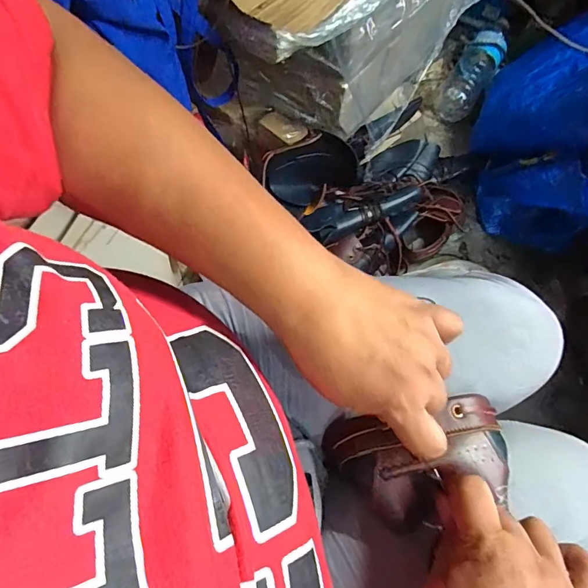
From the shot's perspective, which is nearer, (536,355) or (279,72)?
(536,355)

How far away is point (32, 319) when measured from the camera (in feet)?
0.467

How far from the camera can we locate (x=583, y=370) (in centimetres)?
75.2

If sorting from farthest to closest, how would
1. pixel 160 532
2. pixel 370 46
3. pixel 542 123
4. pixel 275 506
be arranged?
pixel 542 123 → pixel 370 46 → pixel 275 506 → pixel 160 532

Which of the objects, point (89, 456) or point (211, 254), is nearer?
point (89, 456)

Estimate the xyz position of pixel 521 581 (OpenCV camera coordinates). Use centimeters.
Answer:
(11.5, 14.5, 21.8)

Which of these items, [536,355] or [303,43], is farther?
[303,43]

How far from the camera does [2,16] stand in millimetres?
190

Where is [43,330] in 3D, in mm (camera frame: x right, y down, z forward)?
(-83, 12, 143)

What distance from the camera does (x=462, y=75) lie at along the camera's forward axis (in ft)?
2.887

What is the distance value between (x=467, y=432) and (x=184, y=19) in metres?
0.452

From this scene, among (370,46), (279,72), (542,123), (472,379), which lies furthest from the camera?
(542,123)

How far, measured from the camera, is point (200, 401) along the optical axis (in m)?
0.211

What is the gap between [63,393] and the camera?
0.139 m

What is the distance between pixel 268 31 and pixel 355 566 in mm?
468

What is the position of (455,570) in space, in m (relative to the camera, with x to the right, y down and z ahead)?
(0.087, 0.148, 0.231)

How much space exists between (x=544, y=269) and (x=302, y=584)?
77.2cm

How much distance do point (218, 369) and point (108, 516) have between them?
0.099 meters

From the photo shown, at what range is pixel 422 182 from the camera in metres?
0.792

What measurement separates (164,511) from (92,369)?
0.179 ft

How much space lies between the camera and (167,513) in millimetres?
150

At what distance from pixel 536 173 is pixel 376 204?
0.263 m

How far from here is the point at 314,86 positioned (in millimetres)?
594
